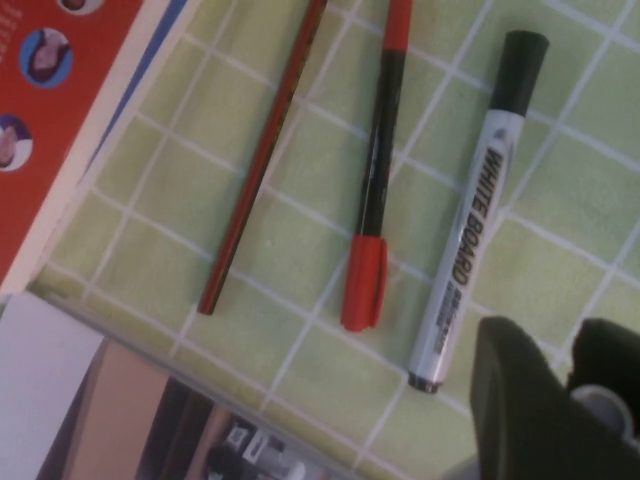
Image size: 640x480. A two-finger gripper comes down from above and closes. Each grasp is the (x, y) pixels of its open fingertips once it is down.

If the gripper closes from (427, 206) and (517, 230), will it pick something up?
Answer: Yes

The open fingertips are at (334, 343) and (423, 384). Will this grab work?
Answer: No

